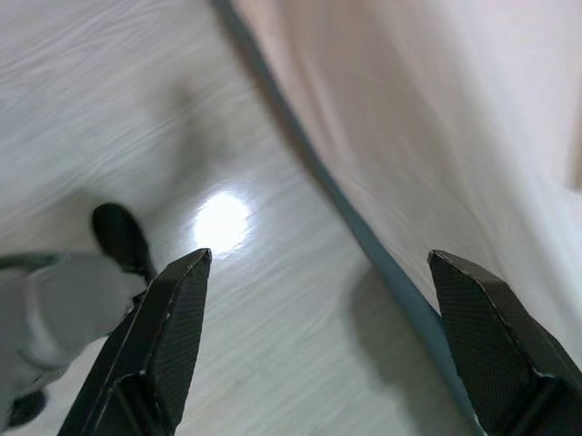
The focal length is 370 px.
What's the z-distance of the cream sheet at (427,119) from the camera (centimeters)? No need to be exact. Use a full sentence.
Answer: Along the camera's viewing axis, the cream sheet at (427,119) is 25 centimeters out.
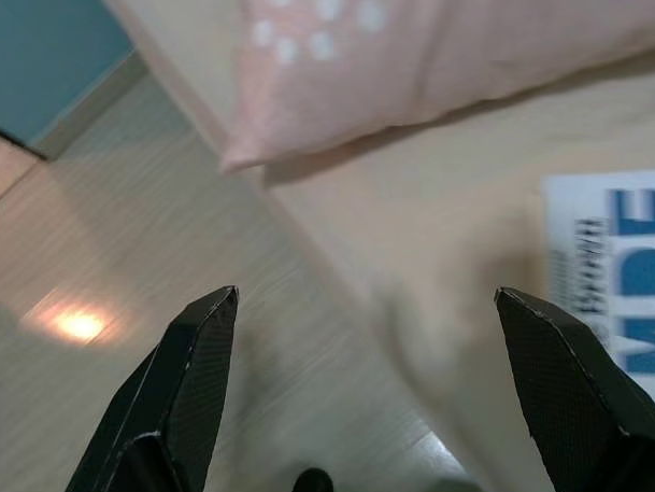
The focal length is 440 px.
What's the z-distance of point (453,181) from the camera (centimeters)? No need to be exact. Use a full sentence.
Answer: Along the camera's viewing axis, point (453,181) is 28 centimeters out.
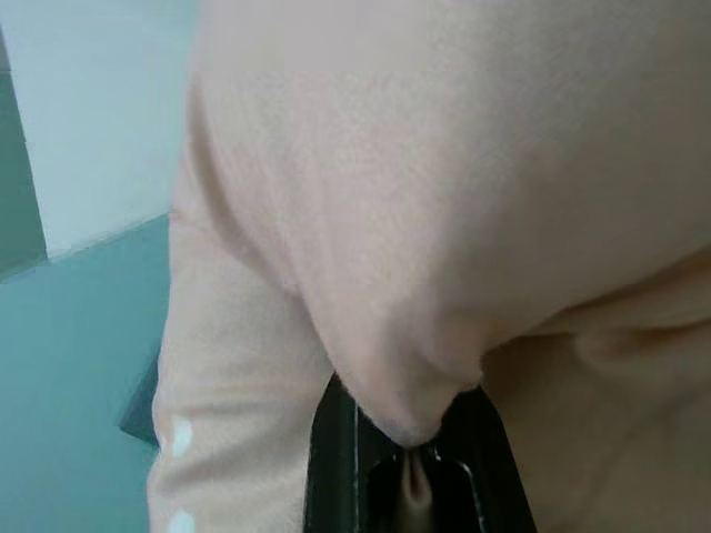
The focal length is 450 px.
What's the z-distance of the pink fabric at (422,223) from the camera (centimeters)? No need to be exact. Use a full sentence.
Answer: Along the camera's viewing axis, the pink fabric at (422,223) is 5 centimeters out.
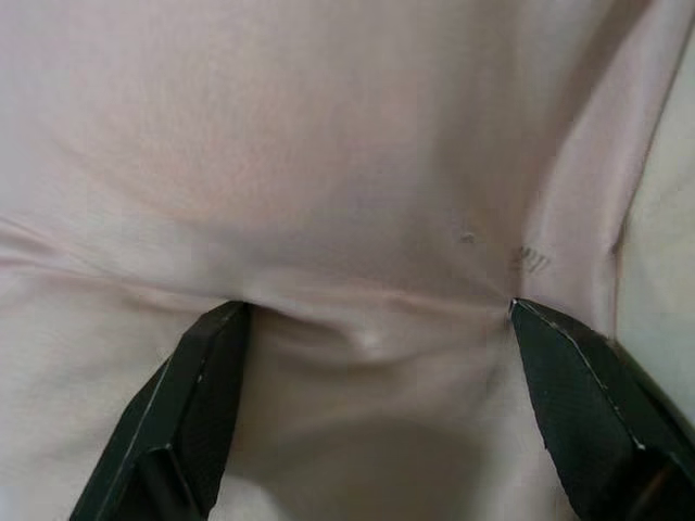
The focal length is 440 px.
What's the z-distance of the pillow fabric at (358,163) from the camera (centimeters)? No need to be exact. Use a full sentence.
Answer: Along the camera's viewing axis, the pillow fabric at (358,163) is 7 centimeters out.
